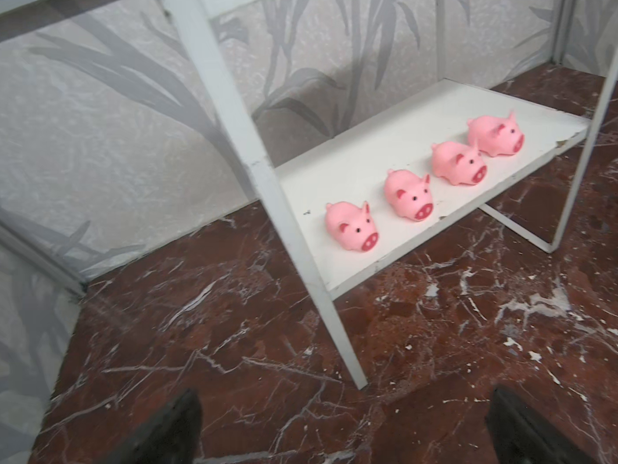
[request] For my lab report, what is the width of the pink pig at (350, 224)?
(a) 3.9 cm
(b) 12.7 cm
(c) 23.1 cm
(d) 7.0 cm
[reply] a
[request] What width must the gripper clear to close on the outer pig at (458, 162)?
(a) 2.2 cm
(b) 4.1 cm
[reply] b
